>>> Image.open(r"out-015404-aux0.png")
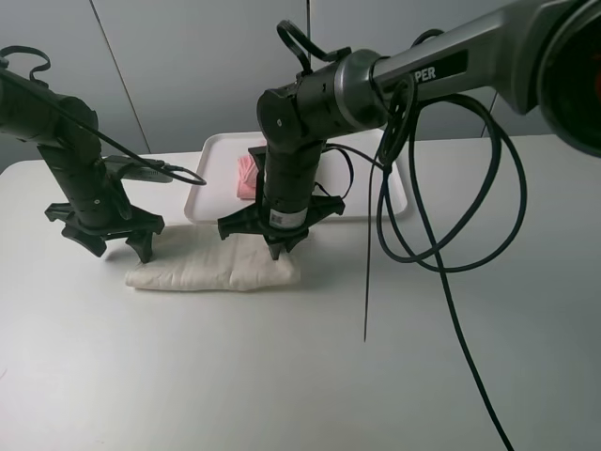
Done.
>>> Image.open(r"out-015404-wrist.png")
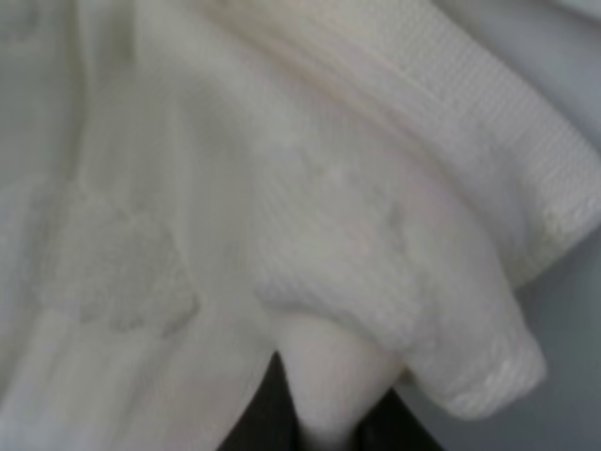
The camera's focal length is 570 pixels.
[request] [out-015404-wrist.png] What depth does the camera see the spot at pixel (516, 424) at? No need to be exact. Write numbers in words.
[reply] fourteen centimetres
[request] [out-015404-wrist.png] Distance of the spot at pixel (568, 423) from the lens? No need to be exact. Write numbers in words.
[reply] fourteen centimetres
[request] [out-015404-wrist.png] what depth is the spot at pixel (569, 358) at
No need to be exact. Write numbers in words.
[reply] fourteen centimetres
